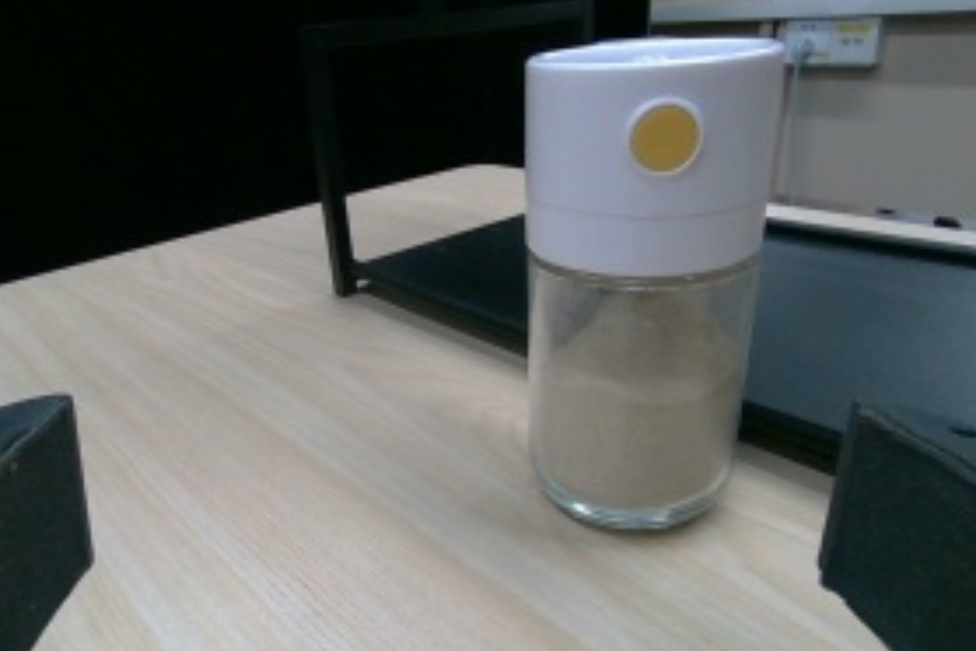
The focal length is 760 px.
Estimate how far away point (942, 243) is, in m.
0.377
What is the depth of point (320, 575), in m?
0.213
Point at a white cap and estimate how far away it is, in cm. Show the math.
Location: (631, 208)
Opposite edges: (526, 157), (771, 157)
Size in the image = 771 − 526 = 245 px
Physical size ≈ 5.7 cm
Distance = focal length × physical size ÷ size in the image = 760 × 5.7 ÷ 245 = 17.7 cm
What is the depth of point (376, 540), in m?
0.224
